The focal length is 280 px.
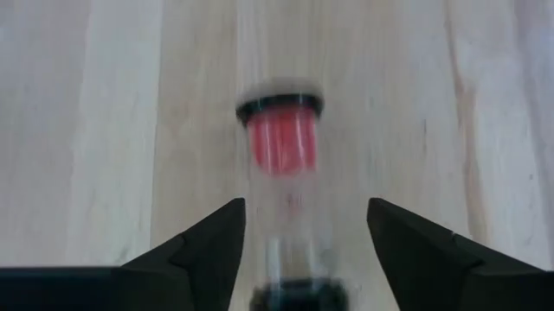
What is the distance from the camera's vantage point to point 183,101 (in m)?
0.17

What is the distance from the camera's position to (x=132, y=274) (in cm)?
3.9

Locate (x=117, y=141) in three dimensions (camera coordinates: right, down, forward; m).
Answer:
(-0.094, -0.010, 0.162)

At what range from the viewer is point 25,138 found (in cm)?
16.1

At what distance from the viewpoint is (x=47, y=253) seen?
5.99 inches

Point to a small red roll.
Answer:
(280, 138)

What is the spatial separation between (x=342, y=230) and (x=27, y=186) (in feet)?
0.59

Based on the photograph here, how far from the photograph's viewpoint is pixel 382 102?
172 mm

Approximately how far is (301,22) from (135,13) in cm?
10.4

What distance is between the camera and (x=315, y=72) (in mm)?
173

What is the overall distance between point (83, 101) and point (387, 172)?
0.607 feet

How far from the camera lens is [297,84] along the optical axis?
171 mm

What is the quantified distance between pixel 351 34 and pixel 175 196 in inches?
5.77

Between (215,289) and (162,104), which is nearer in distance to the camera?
(215,289)

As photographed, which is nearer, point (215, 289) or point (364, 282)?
point (215, 289)

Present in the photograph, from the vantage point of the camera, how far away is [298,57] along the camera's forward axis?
0.570 feet

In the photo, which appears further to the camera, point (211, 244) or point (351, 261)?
point (351, 261)

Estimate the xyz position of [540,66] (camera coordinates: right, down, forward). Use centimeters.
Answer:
(16.8, -5.9, 17.9)
